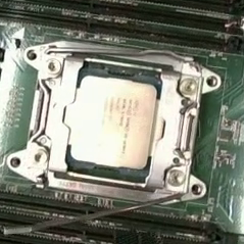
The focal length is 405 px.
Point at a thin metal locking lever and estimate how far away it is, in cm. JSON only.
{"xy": [95, 217], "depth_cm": 20.5}
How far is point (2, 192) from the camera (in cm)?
20.6
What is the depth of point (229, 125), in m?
0.209
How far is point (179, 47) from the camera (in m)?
0.210
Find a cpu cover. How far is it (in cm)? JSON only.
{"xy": [181, 123], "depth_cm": 20.2}
